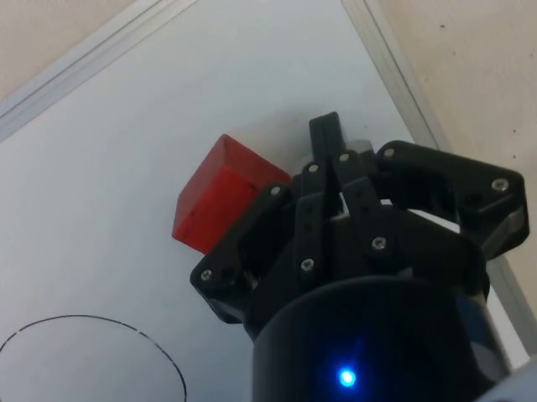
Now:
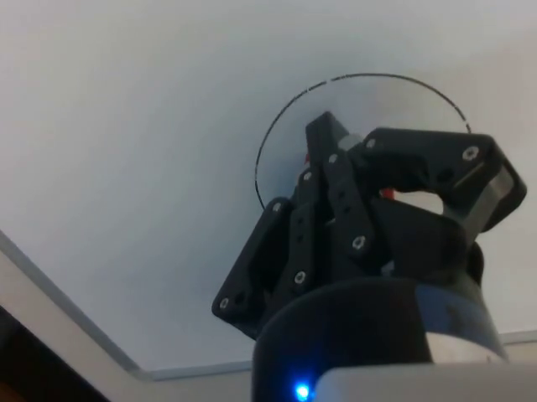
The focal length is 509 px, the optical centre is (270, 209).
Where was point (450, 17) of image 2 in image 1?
[75, 272]
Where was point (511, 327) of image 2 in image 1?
out of view
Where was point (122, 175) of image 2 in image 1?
out of view
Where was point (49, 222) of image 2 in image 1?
out of view
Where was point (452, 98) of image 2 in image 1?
[115, 318]
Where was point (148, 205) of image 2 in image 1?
out of view
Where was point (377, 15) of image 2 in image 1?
[24, 283]
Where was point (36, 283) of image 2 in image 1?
out of view
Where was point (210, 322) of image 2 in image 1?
out of view
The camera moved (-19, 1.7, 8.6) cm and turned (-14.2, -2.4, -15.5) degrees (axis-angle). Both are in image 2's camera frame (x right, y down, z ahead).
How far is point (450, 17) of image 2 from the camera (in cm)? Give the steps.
In image 1: (75, 272)
Lens distortion: small
With the camera's turn undone = (75, 272) rotated by (14.2, 2.4, 15.5) degrees = (104, 95)
Parallax in x = 104 - 450 = -346 px
Pixels from centre = 104 - 270 = -166 px
Depth = (focal length * move right - pixels from centre * move ahead) / parallax = (509 * (-19) - (-166) * 8.6) / (-346) = (-9671 - (-1427.6)) / (-346) = -8243.4 / (-346) = 23.8 cm
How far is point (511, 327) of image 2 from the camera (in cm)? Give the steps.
In image 1: out of view, so can't triangulate
Depth ≈ 40.5 cm
